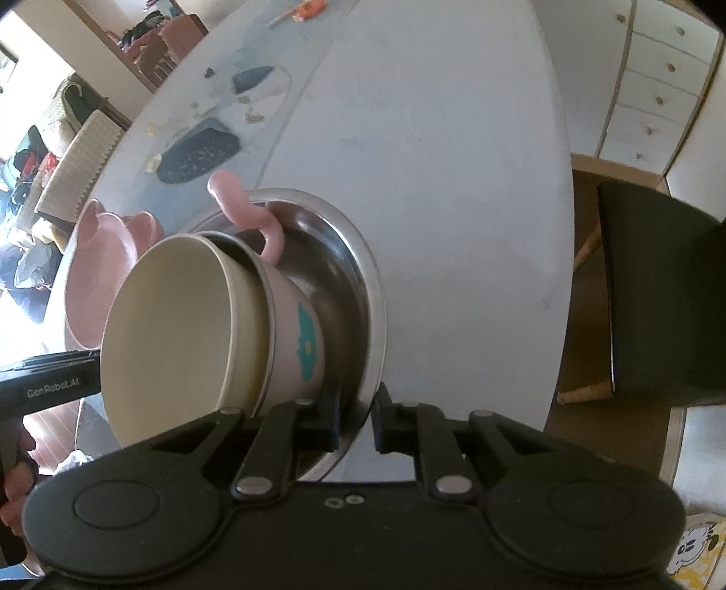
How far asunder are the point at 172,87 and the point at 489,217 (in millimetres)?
713

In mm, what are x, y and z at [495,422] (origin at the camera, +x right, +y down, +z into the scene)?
(37, 30, 82)

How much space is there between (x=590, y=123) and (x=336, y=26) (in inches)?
33.00

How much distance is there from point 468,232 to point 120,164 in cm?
62.1

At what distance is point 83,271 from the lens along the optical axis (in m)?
0.345

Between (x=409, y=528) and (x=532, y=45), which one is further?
(x=532, y=45)

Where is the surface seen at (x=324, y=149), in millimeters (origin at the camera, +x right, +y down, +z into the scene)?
(-33, -161, 312)

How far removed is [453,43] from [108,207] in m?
0.585

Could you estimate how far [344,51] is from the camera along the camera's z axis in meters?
0.371

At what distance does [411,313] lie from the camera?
235 millimetres

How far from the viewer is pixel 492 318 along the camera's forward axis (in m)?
0.216

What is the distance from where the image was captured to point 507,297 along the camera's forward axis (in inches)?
8.51

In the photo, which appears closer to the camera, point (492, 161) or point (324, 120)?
point (492, 161)

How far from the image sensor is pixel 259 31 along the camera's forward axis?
498mm

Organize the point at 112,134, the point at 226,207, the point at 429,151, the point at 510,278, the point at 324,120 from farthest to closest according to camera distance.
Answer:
the point at 112,134, the point at 324,120, the point at 429,151, the point at 510,278, the point at 226,207

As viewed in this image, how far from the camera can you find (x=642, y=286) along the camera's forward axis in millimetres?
428

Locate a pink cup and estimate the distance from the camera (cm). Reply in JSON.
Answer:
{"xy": [294, 336], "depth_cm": 12.7}

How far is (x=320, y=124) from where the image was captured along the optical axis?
12.88 inches
